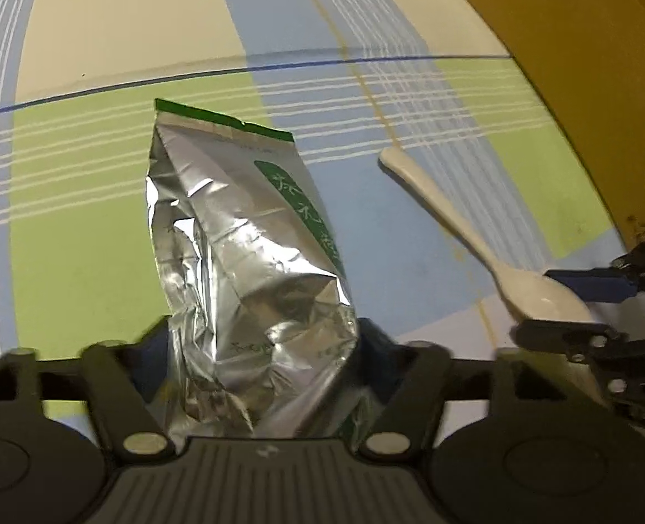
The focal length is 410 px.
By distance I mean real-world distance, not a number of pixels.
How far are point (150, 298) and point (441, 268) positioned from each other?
14.1 cm

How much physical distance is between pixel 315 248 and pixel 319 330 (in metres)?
0.027

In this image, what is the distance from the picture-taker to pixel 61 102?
0.183 m

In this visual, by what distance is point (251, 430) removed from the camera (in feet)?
0.393

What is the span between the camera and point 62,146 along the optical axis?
175mm

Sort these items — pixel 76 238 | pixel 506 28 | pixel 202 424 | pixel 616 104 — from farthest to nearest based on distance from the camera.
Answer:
pixel 506 28, pixel 616 104, pixel 76 238, pixel 202 424

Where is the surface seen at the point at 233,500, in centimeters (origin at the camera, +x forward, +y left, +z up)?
(5.1, 1.1, -3.4)

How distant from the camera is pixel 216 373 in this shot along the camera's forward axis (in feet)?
0.409

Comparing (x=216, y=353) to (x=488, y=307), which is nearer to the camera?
(x=216, y=353)

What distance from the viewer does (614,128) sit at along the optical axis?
24.2 cm

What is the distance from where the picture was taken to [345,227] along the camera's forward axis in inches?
7.98

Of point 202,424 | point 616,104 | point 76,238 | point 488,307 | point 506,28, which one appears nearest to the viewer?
point 202,424

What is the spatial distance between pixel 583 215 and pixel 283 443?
0.285 metres

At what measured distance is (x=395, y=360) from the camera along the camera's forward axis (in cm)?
10.6

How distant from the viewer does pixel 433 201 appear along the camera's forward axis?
221mm

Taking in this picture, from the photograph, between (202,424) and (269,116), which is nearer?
(202,424)

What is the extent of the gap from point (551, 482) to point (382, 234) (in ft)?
0.536

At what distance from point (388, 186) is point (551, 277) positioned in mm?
108

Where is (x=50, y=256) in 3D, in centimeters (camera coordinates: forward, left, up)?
(15.7, 12.0, 0.0)

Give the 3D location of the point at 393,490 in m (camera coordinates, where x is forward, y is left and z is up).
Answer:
(0.055, -0.011, -0.034)

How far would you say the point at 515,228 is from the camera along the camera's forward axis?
0.770ft

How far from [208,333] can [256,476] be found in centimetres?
7.5

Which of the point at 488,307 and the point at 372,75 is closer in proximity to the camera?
the point at 488,307
